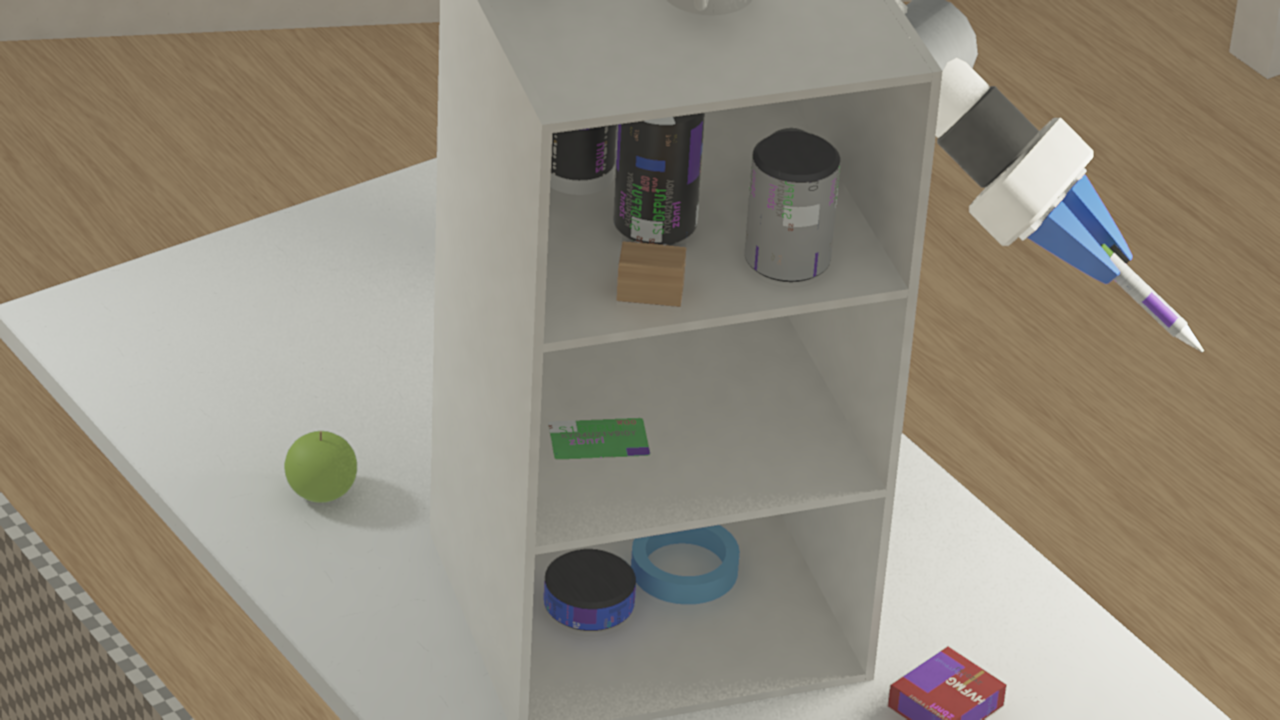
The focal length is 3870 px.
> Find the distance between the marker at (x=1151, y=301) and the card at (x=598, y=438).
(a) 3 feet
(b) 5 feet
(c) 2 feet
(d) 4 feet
(c)
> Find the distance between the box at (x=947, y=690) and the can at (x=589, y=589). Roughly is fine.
1 foot
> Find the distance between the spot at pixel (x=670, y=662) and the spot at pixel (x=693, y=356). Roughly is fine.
1 foot
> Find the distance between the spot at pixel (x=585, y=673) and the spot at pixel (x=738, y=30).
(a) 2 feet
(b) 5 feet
(a)
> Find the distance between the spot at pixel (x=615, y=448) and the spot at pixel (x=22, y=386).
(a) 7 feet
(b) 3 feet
(a)
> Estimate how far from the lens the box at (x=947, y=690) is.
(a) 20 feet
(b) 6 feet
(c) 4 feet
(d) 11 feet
(d)
